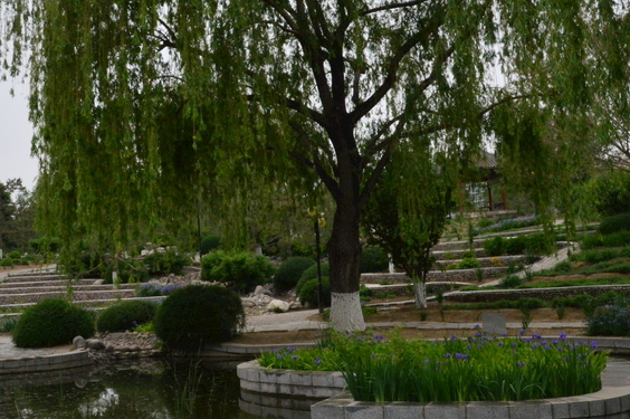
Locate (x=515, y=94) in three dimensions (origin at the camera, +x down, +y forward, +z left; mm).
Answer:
(-1527, 10774, -2626)

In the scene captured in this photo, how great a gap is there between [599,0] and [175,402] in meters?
6.19

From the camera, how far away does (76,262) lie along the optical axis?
1026cm

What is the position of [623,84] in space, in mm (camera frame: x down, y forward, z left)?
(-968, 6362, -2358)

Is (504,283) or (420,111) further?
(504,283)

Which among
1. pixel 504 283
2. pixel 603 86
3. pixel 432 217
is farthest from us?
pixel 504 283

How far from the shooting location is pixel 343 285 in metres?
11.7

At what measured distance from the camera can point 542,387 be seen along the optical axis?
708 cm

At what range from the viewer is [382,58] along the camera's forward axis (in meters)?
11.6

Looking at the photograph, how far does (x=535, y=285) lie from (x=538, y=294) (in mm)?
730

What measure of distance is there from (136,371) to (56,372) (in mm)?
1404

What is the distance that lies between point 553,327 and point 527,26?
6.14 meters

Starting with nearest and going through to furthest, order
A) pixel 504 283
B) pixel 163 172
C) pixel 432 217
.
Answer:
pixel 163 172
pixel 432 217
pixel 504 283

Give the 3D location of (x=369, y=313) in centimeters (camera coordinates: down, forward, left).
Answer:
(203, 1576, -103)

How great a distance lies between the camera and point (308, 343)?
12384 millimetres

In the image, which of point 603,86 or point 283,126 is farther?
point 283,126

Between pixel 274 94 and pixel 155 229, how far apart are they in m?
2.38

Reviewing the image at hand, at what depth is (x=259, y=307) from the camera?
798 inches

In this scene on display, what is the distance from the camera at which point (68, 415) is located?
8.70 metres

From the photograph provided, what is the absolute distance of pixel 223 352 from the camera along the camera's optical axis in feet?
42.3

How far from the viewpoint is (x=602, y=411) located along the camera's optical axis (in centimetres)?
701

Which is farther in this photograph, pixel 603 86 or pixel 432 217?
pixel 432 217

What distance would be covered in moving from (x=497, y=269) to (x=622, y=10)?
14941 millimetres
